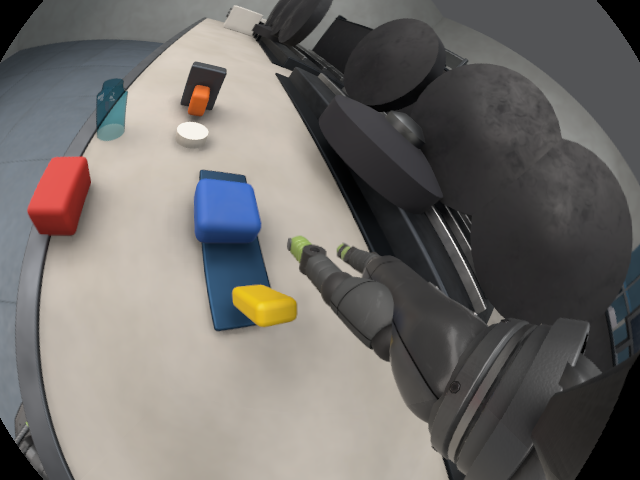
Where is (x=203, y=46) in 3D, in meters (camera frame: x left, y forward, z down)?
(0.551, 0.651, -0.915)

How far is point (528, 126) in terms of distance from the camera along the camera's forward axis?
29.0 cm

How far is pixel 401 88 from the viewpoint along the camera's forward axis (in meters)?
0.557

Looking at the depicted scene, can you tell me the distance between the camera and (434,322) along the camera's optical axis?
0.069 metres

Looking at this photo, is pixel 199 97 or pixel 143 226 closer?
pixel 143 226

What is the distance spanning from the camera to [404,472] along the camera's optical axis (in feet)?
0.613

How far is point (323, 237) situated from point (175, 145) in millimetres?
308

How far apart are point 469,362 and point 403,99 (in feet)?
2.477

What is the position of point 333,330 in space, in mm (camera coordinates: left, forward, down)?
(-19, 286, 124)

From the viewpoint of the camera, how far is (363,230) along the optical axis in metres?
0.448

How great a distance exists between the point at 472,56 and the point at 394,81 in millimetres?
5163

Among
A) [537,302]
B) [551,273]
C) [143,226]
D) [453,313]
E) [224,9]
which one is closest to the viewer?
[453,313]

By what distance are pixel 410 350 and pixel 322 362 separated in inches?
8.48

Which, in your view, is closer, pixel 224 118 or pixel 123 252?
pixel 123 252

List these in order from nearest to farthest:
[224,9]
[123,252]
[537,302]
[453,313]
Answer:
[453,313] < [123,252] < [537,302] < [224,9]

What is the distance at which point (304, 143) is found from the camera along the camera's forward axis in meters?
0.541

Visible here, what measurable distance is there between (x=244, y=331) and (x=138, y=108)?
1.530 feet

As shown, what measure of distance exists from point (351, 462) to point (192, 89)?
2.275 ft

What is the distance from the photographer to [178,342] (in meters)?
0.171

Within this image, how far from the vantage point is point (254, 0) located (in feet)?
7.265

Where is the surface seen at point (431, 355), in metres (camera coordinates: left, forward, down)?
(-0.038, 0.061, 0.039)

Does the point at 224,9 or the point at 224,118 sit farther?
the point at 224,9

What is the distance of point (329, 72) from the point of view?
1312 mm
